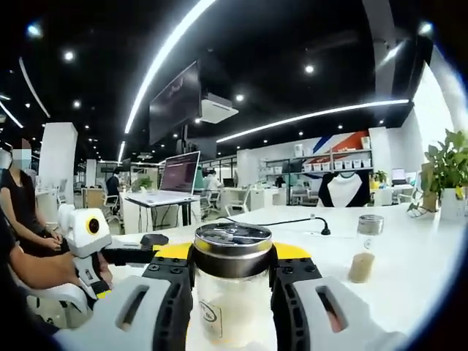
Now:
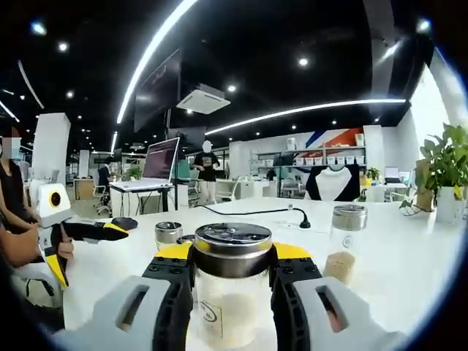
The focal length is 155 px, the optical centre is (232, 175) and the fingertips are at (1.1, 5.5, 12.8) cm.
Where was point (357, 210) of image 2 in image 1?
[377, 219]
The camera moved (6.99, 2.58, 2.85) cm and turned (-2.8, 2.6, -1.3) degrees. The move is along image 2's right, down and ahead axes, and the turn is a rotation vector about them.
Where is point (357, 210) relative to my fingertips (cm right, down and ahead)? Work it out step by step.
Same point in image 1: (377, 219)
Lens distortion: too large to triangulate
Estimated depth ≈ 14.3 cm
Right of the camera ≈ 15.8 cm
Down from the camera ≈ 4.5 cm
From the fingertips = (right, down, depth) - fingertips = (15.8, 4.5, 14.3) - (1.1, 5.5, 12.8) = (14.7, -1.0, 1.5) cm
Between the fingers? no
